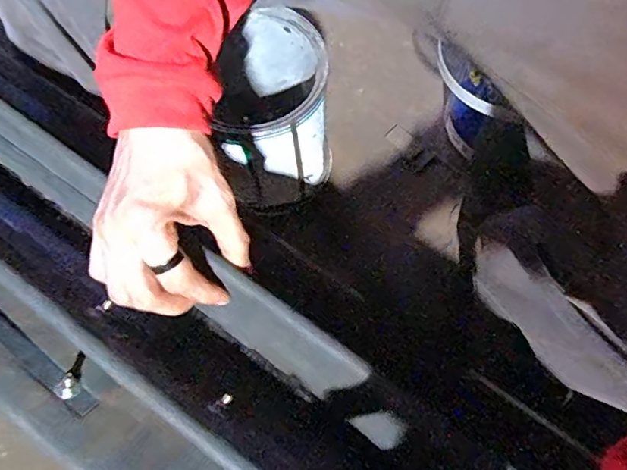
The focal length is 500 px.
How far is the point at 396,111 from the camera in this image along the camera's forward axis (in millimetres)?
709

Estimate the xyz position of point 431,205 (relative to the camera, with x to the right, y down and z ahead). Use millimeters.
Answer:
(161, -40, 676)

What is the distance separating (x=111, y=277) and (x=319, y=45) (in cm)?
34.1

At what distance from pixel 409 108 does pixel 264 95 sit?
0.672 feet

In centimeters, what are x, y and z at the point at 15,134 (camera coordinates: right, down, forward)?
(-20.8, -7.0, 36.5)

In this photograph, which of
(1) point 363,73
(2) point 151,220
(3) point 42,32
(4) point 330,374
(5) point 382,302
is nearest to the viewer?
(2) point 151,220

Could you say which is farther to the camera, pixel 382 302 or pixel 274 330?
pixel 382 302

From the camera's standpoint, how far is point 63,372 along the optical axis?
0.37 meters

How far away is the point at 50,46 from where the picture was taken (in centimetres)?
46.8

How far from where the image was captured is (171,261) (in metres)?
0.29

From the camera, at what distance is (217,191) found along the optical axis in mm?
313

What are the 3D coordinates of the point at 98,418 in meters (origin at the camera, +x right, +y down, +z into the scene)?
(-0.146, 0.125, 0.351)

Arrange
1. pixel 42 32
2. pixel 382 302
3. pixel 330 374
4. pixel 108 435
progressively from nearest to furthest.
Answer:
pixel 330 374, pixel 108 435, pixel 42 32, pixel 382 302

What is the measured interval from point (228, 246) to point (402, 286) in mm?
381

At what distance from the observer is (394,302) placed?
653mm

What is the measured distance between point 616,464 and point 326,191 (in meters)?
0.54

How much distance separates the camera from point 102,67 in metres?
0.30

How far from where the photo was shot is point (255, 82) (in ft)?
2.19

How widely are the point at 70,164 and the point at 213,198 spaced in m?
0.12

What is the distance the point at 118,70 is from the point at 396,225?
0.45 m

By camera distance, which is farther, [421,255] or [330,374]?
[421,255]

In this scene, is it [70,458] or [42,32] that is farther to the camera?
[42,32]

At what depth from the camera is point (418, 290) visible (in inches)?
25.59
